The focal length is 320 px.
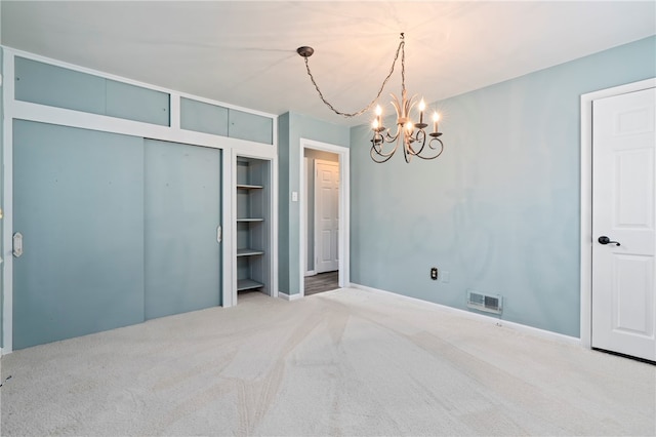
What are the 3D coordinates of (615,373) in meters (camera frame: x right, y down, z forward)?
(2.04, 1.10, 2.28)

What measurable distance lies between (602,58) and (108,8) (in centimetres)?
373

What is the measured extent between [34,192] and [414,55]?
3376mm

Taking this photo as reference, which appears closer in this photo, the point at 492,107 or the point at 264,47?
the point at 264,47

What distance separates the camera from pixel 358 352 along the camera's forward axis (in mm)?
2617

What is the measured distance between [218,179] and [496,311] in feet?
11.2

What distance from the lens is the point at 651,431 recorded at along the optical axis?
1.69 m

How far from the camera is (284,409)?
1.87 meters

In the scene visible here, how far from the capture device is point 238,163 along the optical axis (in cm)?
467

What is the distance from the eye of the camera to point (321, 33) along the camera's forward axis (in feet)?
7.70

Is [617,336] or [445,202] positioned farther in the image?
[445,202]

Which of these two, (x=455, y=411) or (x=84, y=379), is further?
(x=84, y=379)

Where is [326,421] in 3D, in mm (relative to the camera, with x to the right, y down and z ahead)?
(-8, 1117, 1774)

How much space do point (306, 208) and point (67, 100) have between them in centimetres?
386

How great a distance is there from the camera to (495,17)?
218cm

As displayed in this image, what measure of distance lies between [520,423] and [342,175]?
12.1ft

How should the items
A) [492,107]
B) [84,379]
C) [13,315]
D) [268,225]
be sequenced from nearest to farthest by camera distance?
[84,379] < [13,315] < [492,107] < [268,225]

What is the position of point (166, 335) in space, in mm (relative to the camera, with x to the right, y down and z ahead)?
(-1490, 1083, 2967)

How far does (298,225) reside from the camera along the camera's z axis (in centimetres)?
434

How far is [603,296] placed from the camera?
8.70ft

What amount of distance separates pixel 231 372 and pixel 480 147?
3.16 metres

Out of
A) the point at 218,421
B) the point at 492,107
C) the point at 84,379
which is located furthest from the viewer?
the point at 492,107

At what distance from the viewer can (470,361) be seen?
246 cm
